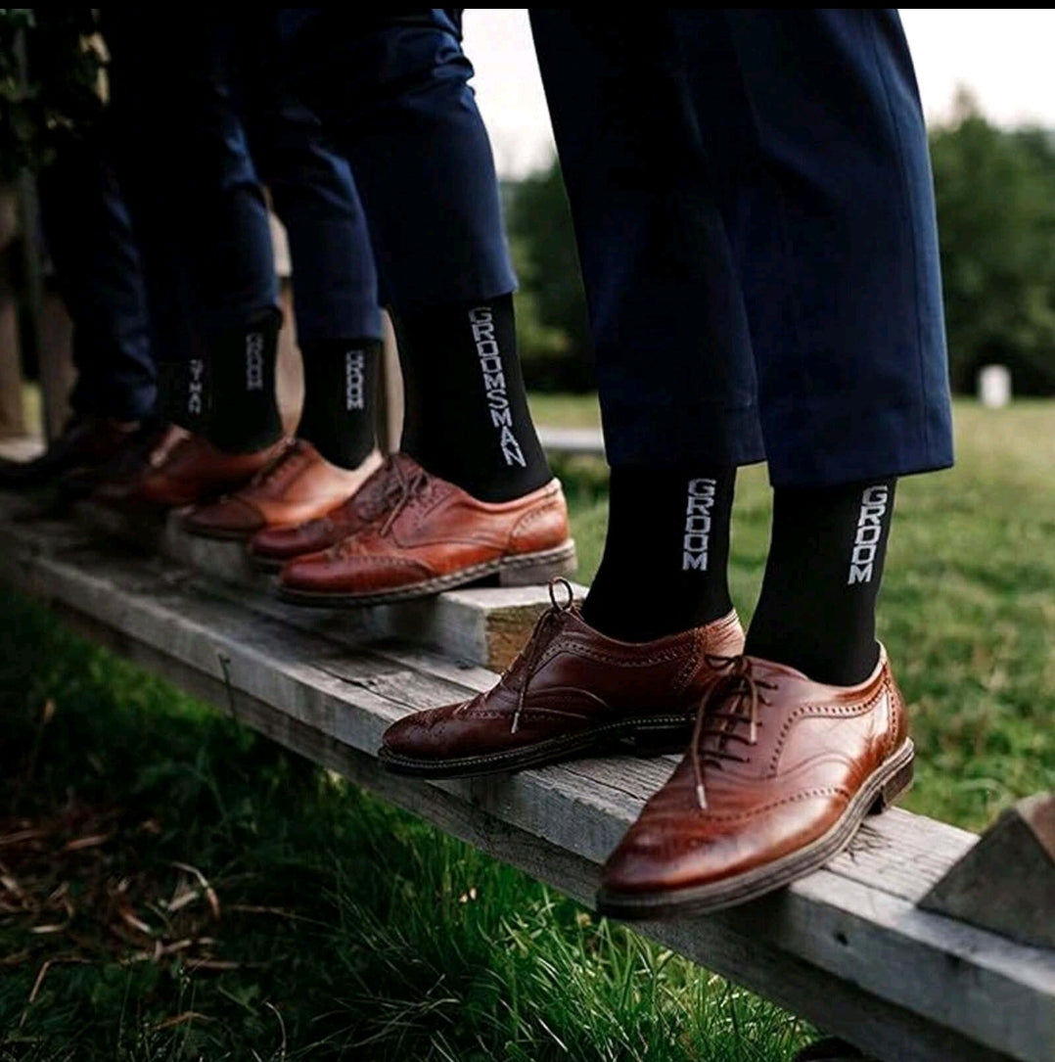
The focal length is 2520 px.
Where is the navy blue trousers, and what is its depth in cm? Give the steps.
Pixel: (753, 237)
Opposite edges: (672, 12), (842, 479)
Apparent size = sqrt((842 - 672)**2 + (479 - 12)**2) = 497 px
True size ~ 32.6 cm
Distance = focal length * true size / apparent size = 2520 * 32.6 / 497 = 165.3 cm
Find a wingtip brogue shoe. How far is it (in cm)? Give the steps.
Pixel: (569, 702)
Opposite edges: (381, 757), (741, 648)
Apparent size = sqrt((741 - 381)**2 + (757 - 648)**2) = 376 px
True size ~ 27.3 cm
Distance = focal length * true size / apparent size = 2520 * 27.3 / 376 = 183.0 cm
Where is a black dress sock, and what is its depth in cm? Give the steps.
Pixel: (470, 399)
Opposite edges: (440, 308), (500, 499)
Apparent size = sqrt((500 - 440)**2 + (499 - 308)**2) = 200 px
True size ~ 17.2 cm
Distance = focal length * true size / apparent size = 2520 * 17.2 / 200 = 216.7 cm
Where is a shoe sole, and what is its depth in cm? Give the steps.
Pixel: (775, 871)
Opposite edges: (600, 912), (908, 785)
Apparent size = sqrt((908 - 600)**2 + (912 - 785)**2) = 333 px
True size ~ 21.0 cm
Distance = focal length * true size / apparent size = 2520 * 21.0 / 333 = 158.9 cm
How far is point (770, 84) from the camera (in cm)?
161.7
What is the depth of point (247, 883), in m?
2.41
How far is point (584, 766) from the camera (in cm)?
182.6
